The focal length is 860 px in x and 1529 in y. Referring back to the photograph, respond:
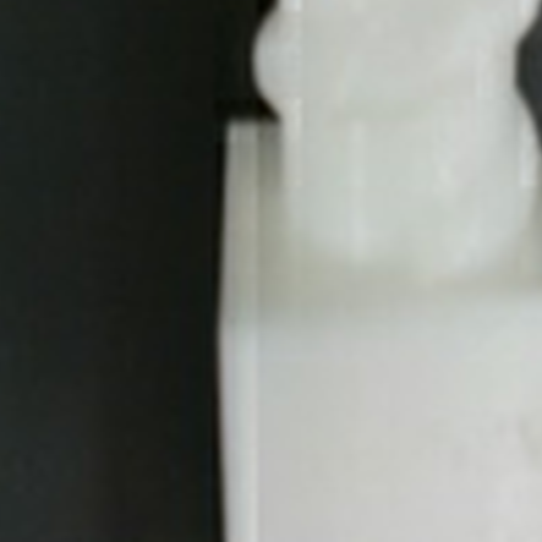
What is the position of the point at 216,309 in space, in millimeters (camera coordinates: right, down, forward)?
(-6, 2, 97)

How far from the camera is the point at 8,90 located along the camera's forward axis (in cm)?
9.2

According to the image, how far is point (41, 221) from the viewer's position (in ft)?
0.311

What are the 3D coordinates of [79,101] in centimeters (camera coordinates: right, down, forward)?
(-2.0, -1.0, 9.2)

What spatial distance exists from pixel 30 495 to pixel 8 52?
0.029 meters

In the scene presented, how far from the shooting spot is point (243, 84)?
0.092 meters

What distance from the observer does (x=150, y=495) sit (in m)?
0.102

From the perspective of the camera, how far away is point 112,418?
10.0 cm

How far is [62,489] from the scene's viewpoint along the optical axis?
10.1 cm

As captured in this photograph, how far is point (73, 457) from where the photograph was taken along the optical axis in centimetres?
10.1

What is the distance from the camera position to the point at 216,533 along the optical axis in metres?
0.103

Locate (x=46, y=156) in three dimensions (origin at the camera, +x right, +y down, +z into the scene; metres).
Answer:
(-0.023, -0.007, 0.093)

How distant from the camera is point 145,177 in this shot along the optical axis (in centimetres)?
9.4

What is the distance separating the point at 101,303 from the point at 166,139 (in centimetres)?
1.3
